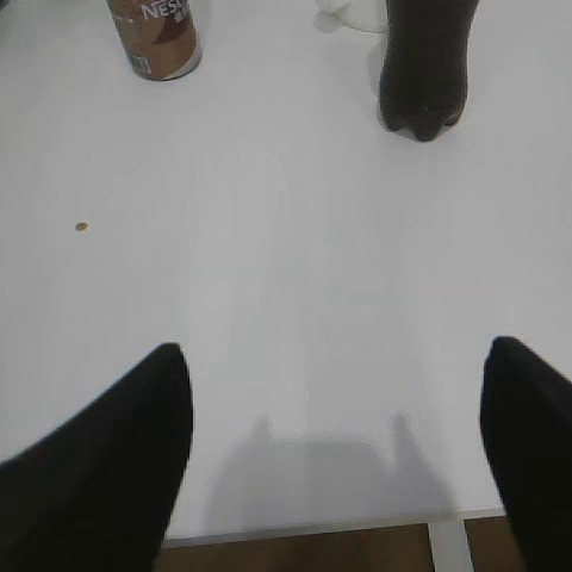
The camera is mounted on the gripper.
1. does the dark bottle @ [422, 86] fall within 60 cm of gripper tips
Yes
